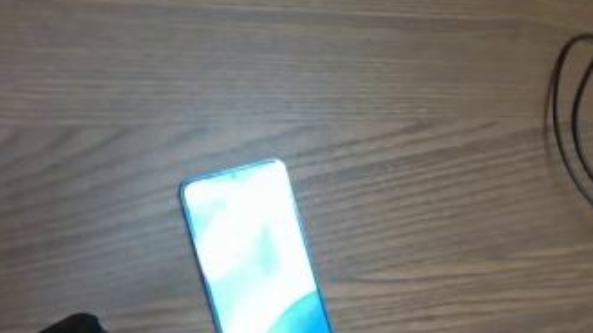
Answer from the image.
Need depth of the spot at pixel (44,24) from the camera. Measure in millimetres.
426 mm or so.
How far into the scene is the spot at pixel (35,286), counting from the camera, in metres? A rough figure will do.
0.40 m from the camera.
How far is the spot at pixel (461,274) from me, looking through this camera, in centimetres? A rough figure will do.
The camera is 48 cm from the spot at pixel (461,274).
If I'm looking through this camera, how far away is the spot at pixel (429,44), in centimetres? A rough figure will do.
That's 51 cm.
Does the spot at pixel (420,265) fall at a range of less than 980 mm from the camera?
yes
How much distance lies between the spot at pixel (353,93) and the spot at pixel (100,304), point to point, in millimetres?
Looks like 237 mm.
